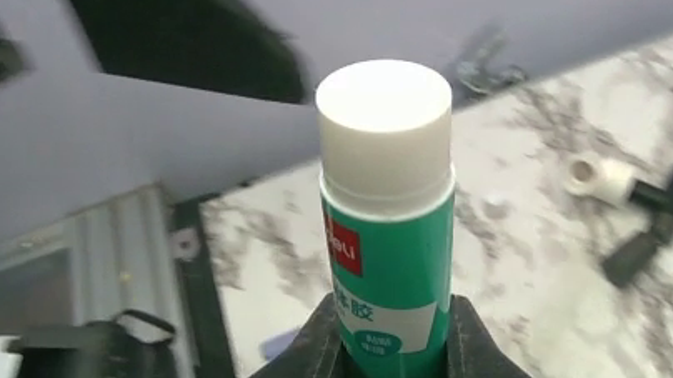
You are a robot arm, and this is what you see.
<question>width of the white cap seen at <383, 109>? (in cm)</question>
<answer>I'd put it at 1.6cm.</answer>
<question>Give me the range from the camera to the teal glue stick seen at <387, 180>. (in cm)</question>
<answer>About 8.3cm.</answer>
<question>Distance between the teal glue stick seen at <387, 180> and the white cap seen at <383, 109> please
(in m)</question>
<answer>Approximately 0.009m.</answer>
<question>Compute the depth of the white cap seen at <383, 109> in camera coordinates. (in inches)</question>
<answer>The camera is 3.2in from the white cap seen at <383, 109>.</answer>
